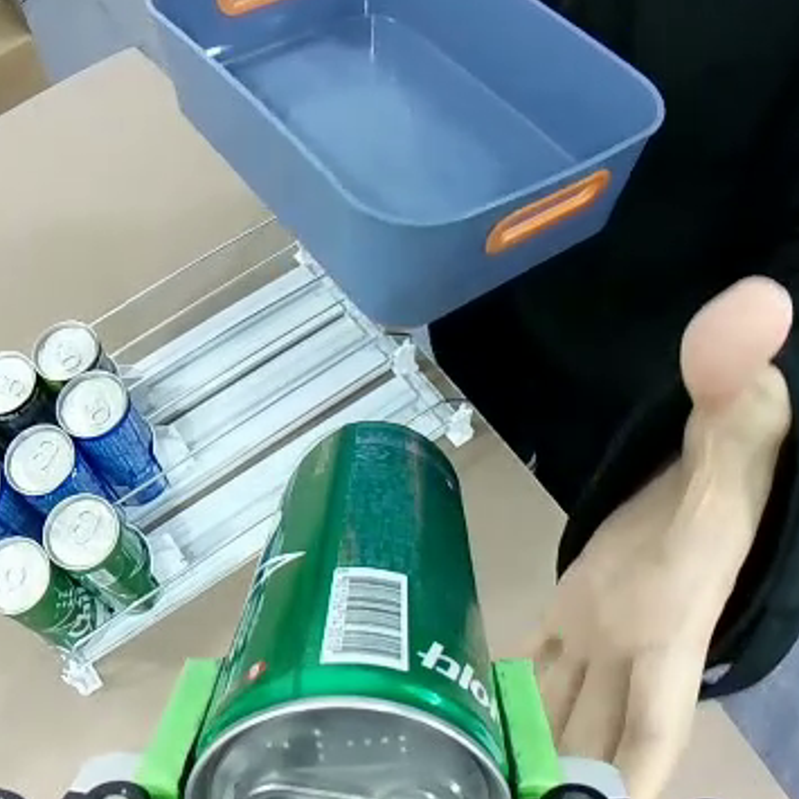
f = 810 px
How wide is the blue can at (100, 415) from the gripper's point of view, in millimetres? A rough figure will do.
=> Roughly 50 millimeters
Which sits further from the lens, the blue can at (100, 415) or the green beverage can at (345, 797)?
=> The blue can
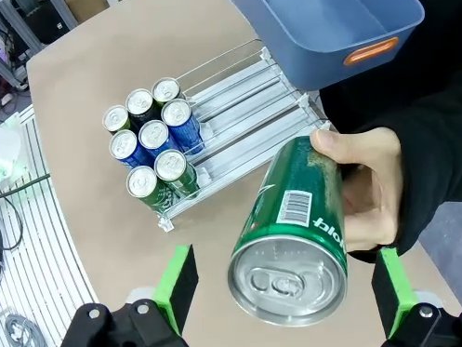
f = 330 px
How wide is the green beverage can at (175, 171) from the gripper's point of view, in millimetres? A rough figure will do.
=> Roughly 47 millimeters
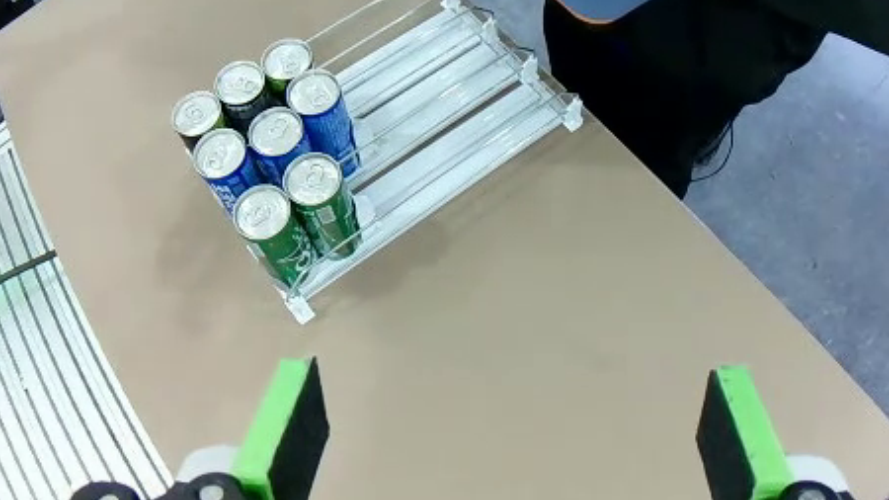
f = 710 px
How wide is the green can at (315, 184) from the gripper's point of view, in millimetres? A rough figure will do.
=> Roughly 51 millimeters
